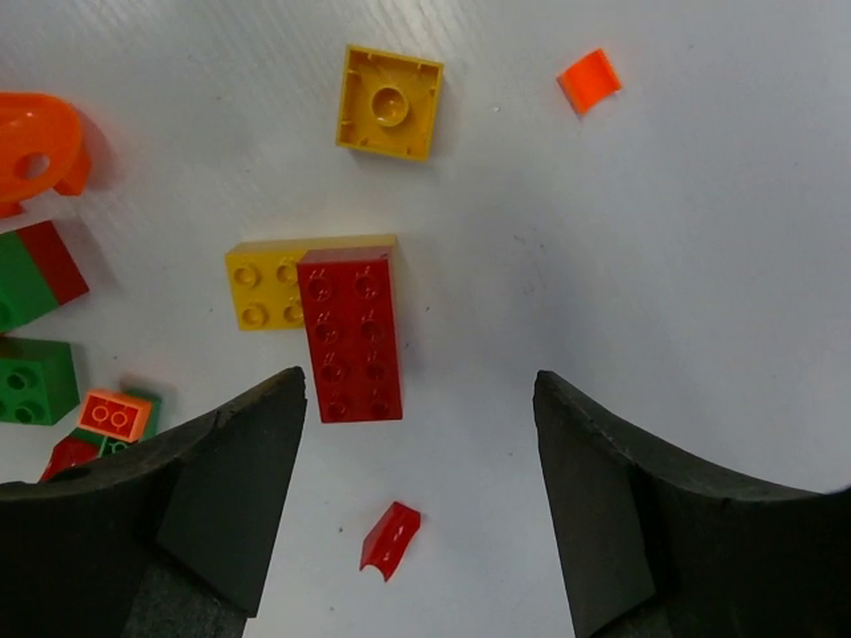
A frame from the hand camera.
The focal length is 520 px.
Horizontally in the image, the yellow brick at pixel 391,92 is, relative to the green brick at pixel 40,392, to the right.
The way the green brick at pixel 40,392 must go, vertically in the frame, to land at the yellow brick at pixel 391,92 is up.
